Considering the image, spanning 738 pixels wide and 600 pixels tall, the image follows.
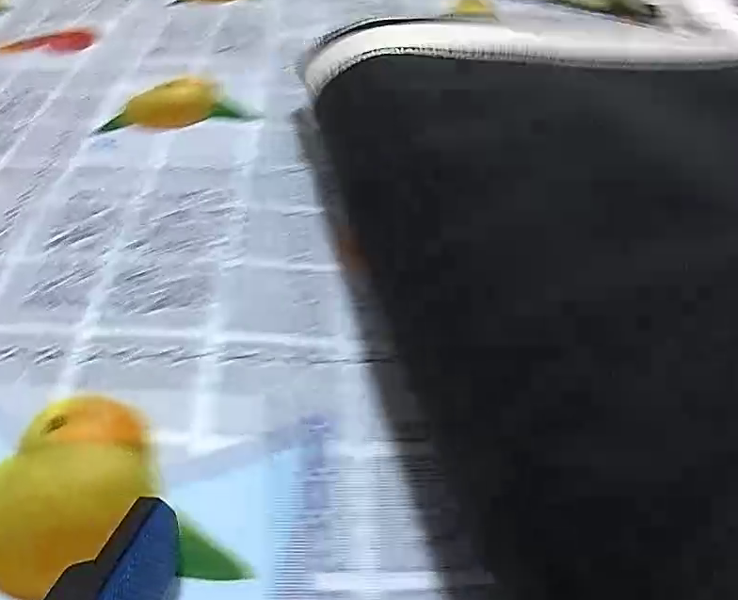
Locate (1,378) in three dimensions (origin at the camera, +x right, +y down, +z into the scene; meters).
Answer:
(-0.113, 0.022, 0.151)

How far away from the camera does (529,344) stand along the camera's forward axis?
0.13 meters

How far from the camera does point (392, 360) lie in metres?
0.18

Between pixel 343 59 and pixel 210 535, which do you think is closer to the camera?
pixel 210 535

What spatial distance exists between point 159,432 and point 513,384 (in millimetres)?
93

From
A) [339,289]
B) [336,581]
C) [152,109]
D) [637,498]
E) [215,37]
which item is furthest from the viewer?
[215,37]

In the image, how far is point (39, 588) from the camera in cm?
10.7

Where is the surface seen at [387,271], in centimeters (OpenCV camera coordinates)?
(0.5, -0.8, 17.0)

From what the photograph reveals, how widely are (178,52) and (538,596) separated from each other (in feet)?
1.24

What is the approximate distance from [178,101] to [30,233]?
13.0 centimetres

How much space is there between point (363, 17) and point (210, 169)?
0.28 meters

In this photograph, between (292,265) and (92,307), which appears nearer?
(92,307)

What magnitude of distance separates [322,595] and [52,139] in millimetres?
258

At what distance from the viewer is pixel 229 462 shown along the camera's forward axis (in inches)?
5.63

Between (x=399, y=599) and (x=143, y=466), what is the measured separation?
0.07m

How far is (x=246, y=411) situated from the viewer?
15.6 cm

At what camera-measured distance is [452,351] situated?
0.14 meters

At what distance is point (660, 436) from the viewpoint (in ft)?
0.36

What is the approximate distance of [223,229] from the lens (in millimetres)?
217

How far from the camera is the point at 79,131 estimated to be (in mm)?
269

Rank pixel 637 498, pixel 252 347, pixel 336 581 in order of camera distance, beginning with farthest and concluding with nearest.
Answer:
pixel 252 347, pixel 336 581, pixel 637 498

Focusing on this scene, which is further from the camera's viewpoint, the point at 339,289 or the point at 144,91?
the point at 144,91

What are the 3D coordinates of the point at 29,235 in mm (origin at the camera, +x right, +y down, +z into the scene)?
(-135, -28, 202)
